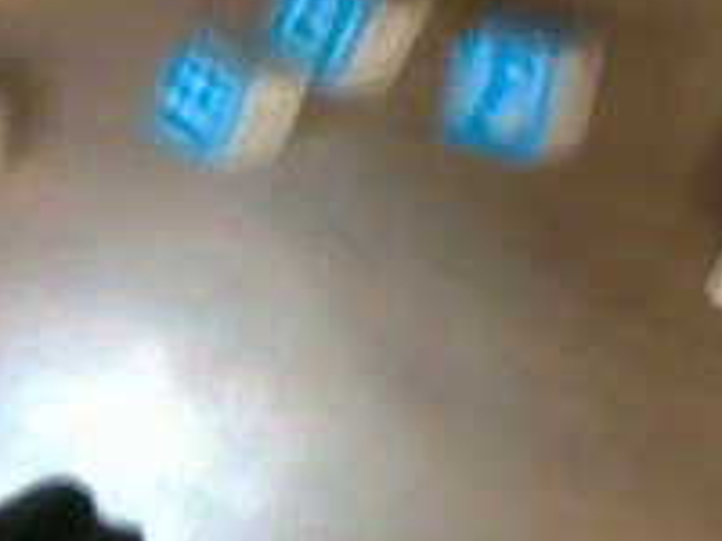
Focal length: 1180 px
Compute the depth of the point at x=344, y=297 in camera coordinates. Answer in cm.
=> 41.0
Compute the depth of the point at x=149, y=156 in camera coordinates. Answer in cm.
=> 44.6
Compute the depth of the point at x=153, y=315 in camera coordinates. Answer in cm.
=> 45.7
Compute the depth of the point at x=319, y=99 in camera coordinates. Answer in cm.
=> 40.3
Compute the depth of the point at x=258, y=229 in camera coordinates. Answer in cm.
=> 42.5
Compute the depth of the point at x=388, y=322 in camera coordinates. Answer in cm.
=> 40.2
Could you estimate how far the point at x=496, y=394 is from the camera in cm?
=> 38.4
